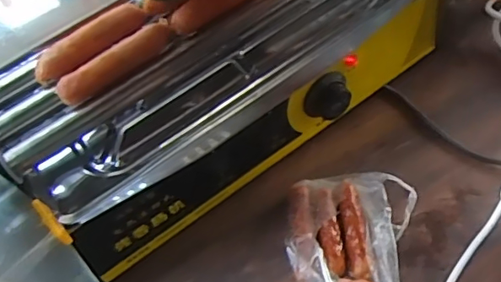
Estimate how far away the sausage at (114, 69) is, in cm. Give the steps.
Edges: (60, 99), (170, 30)
Real size ~ 11.0 cm
Apparent size = sqrt((170 - 60)**2 + (99 - 30)**2) = 130 px
Focal length ~ 530 px
Distance from the camera = focal length * real size / apparent size = 530 * 11.0 / 130 = 44.8 cm
